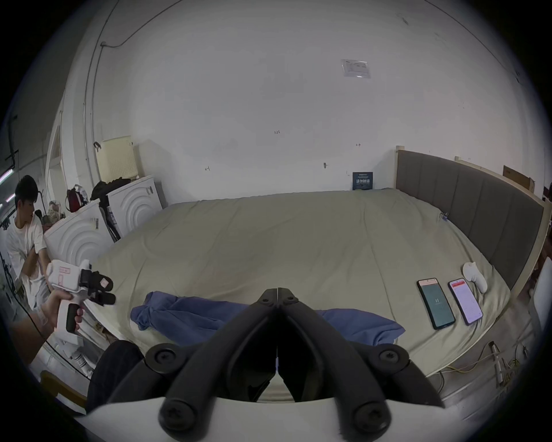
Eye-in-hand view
the spot at 196,303 range from camera: 32.2 centimeters.
depth to the spot at 148,253: 63.1 centimeters.
lens-to-spot at 224,123 distance: 111.5 centimeters.
